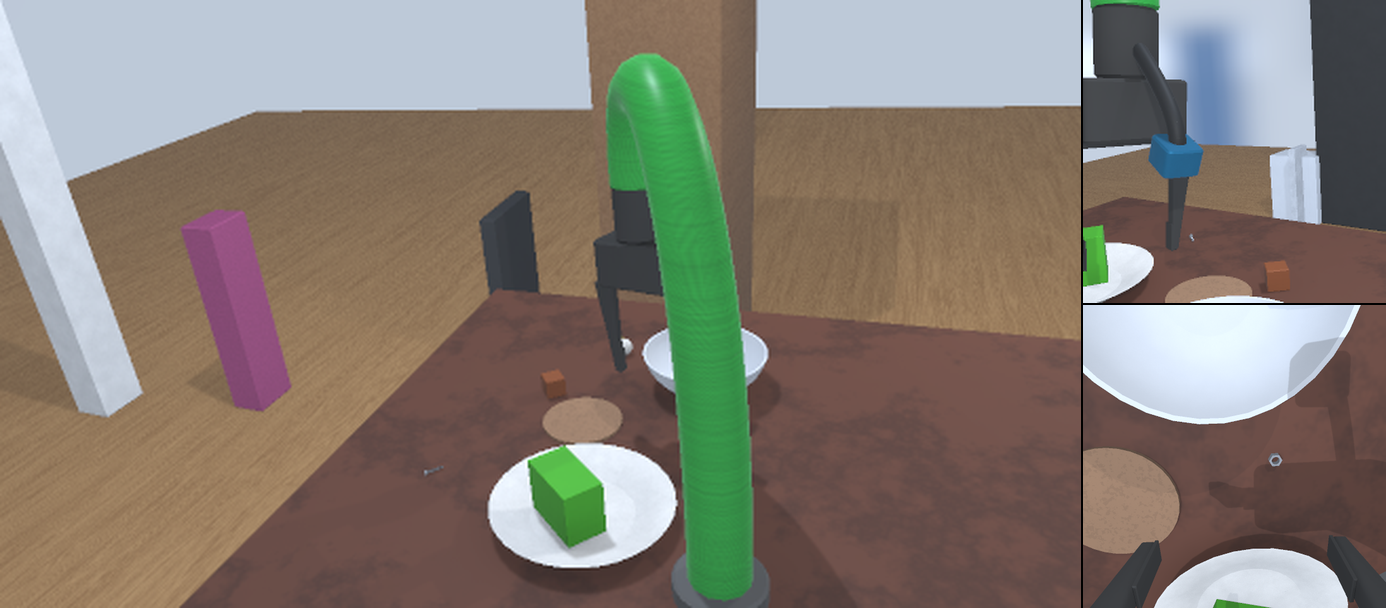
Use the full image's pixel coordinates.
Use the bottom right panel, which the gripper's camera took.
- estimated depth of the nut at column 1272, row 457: 19.4 cm
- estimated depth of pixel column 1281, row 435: 19.3 cm
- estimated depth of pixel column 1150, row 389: 14.0 cm
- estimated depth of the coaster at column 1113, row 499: 20.1 cm
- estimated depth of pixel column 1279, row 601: 26.0 cm
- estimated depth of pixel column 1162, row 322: 15.5 cm
